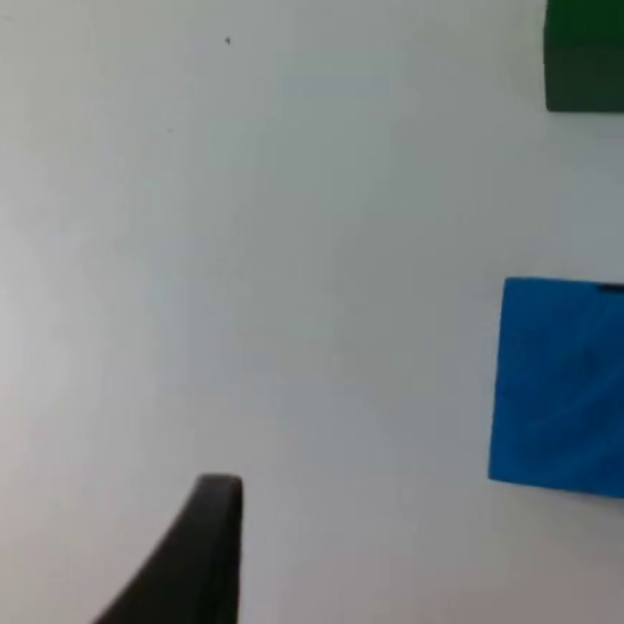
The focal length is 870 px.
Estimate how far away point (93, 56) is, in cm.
33.7
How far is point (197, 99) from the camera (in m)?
0.318
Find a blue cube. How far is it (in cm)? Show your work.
Pixel: (611, 393)
Opposite edges: (604, 496), (621, 284)
Size in the image = √((621 - 604)² + (496 - 284)²) = 213 px
Actual size ≈ 4.8 cm
Depth = focal length · actual size / size in the image = 870 · 4.8 / 213 = 19.6 cm
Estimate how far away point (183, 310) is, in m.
0.301
